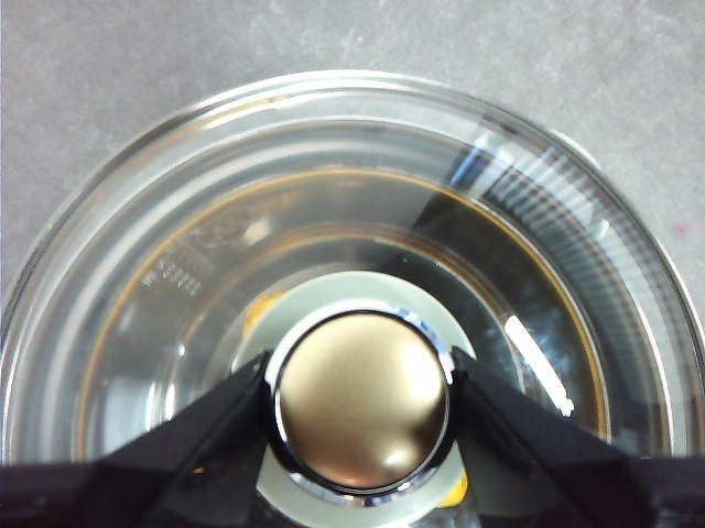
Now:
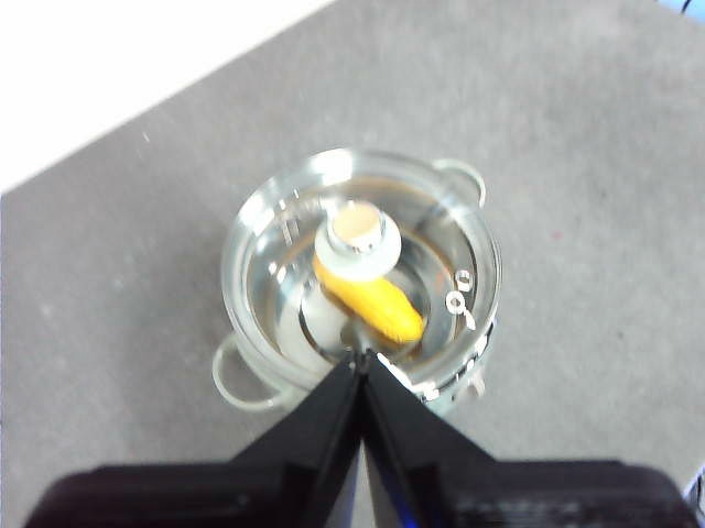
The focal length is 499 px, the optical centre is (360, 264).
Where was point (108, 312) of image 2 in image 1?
out of view
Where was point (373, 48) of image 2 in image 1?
out of view
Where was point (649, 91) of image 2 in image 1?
out of view
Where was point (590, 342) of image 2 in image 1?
out of view
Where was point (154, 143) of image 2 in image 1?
out of view
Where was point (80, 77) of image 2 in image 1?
out of view
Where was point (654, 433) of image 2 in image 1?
out of view
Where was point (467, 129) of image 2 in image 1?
[520, 31]
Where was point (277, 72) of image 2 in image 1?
out of view
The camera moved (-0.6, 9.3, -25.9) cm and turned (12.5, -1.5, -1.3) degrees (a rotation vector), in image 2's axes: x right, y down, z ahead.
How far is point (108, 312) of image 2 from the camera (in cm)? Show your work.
Same point in image 1: out of view, so can't triangulate
Depth by eye ≈ 57.4 cm
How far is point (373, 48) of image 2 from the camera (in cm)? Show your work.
Same point in image 1: out of view, so can't triangulate
Depth by eye ≈ 76.1 cm
